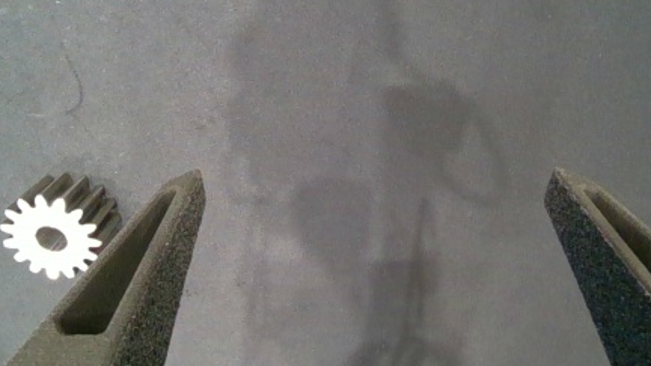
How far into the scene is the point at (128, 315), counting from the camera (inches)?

3.1 in

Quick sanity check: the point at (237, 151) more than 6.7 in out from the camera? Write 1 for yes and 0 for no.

1

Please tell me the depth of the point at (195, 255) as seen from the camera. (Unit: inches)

11.6 in

